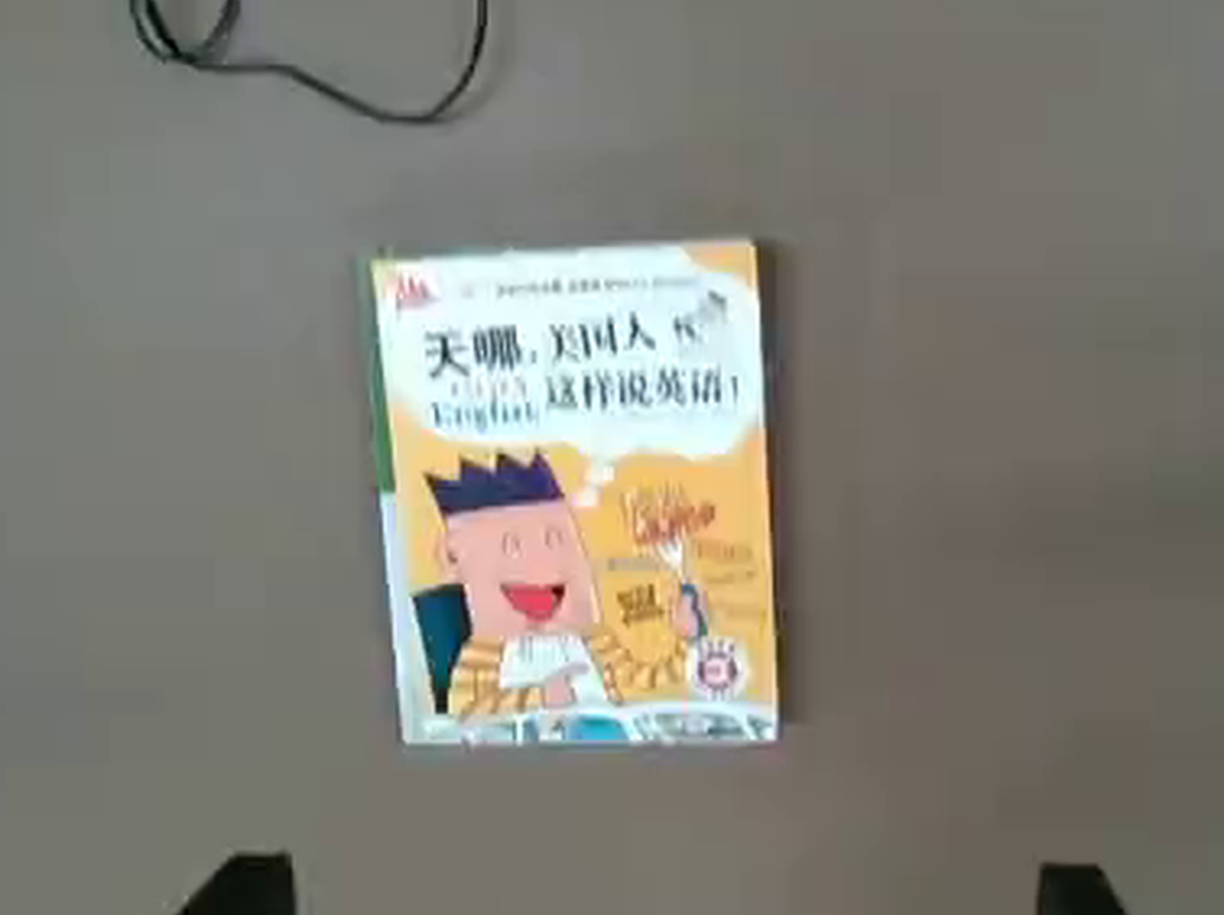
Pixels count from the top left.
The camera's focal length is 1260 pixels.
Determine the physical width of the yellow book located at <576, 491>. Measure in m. roughly 0.181 meters
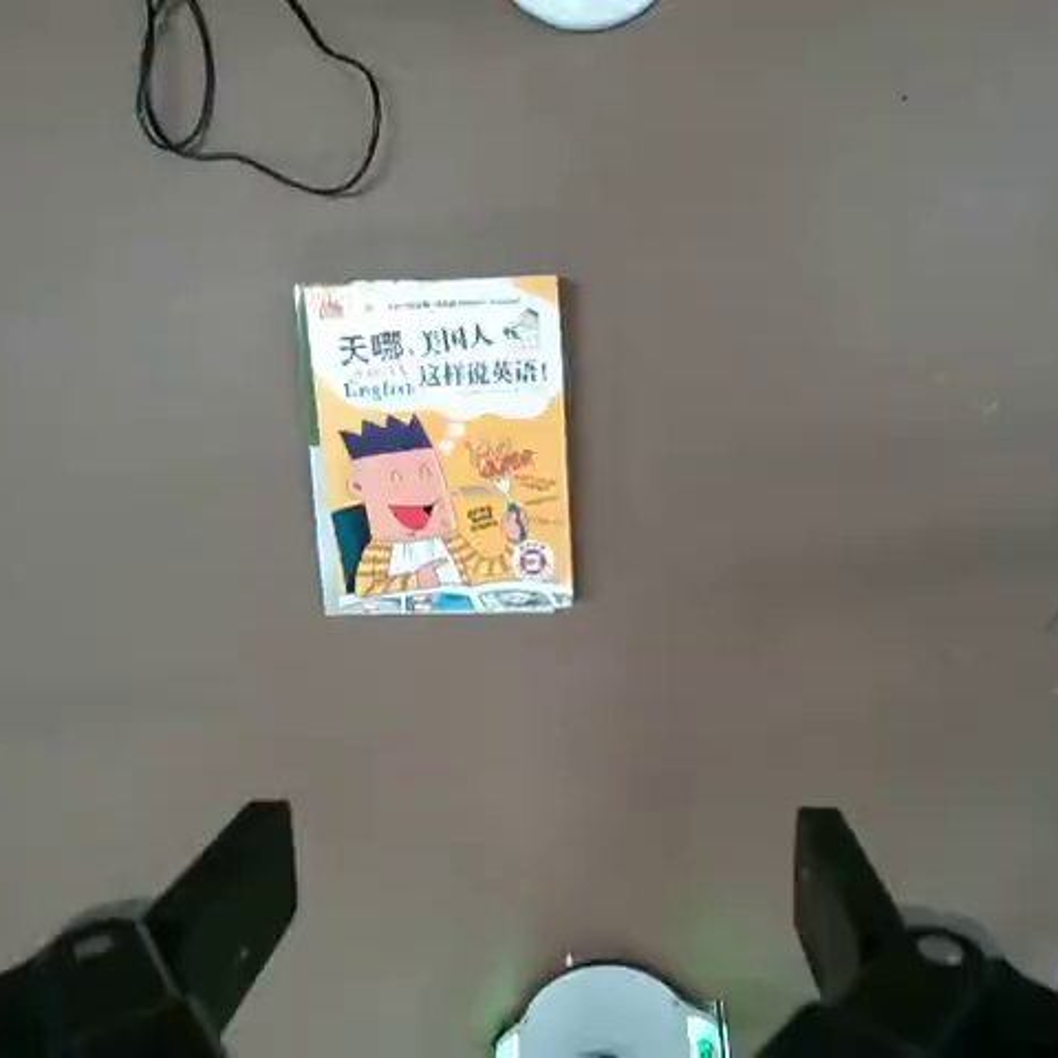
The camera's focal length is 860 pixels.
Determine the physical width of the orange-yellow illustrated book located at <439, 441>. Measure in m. roughly 0.181 meters
